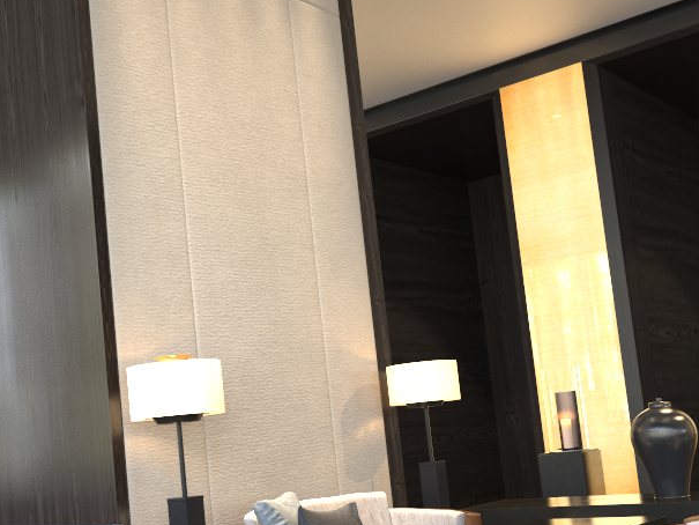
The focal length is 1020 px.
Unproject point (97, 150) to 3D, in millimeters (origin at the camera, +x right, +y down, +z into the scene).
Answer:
(-1068, -474, 4301)

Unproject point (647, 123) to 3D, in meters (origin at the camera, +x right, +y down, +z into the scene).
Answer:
(2.96, -1.38, 10.64)

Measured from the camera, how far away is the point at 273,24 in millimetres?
5508

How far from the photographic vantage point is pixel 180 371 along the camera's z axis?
383 centimetres

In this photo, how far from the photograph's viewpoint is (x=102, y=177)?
430 cm

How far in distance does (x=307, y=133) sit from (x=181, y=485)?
91.3 inches

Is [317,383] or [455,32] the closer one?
[317,383]

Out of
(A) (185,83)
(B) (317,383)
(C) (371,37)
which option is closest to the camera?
(A) (185,83)

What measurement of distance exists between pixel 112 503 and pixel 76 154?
57.7 inches

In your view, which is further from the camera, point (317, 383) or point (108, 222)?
point (317, 383)

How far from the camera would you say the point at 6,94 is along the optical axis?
4.60 metres

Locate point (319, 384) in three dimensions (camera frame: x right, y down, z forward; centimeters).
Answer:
(-15, 63, 525)

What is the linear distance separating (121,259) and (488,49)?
20.4 feet

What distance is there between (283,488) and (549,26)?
5897 mm

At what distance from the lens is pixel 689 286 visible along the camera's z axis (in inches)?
426

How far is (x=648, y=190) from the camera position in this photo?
1032 centimetres

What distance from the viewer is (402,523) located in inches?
200

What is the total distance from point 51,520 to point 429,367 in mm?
2097

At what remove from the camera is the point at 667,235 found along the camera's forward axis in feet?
34.6

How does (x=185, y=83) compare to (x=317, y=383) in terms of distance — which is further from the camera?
(x=317, y=383)

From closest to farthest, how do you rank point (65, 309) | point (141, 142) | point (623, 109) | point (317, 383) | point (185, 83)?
point (65, 309) → point (141, 142) → point (185, 83) → point (317, 383) → point (623, 109)

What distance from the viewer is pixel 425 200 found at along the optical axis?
1276 cm

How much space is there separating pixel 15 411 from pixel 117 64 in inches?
62.9
